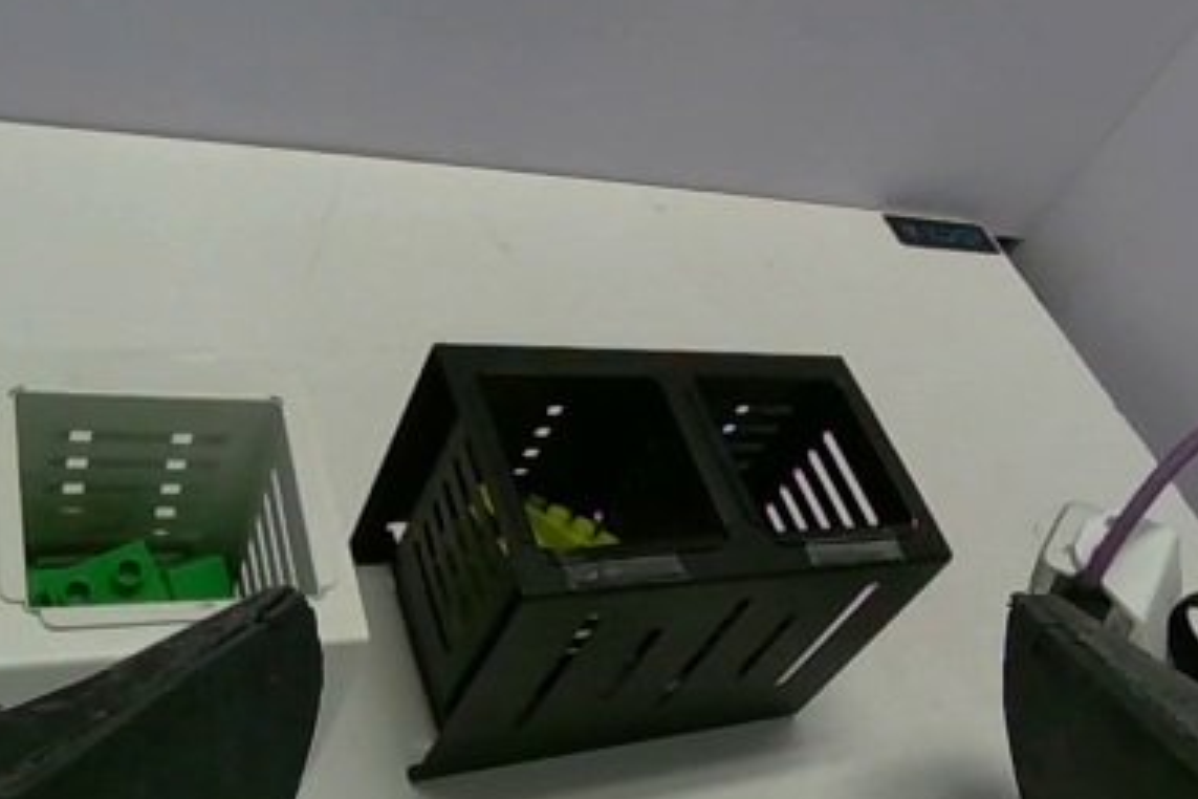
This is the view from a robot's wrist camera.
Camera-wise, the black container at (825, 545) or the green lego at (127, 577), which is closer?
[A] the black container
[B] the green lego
[B]
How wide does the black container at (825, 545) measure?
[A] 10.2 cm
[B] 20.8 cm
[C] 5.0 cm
[B]
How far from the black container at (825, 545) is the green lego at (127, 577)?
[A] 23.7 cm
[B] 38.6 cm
[A]
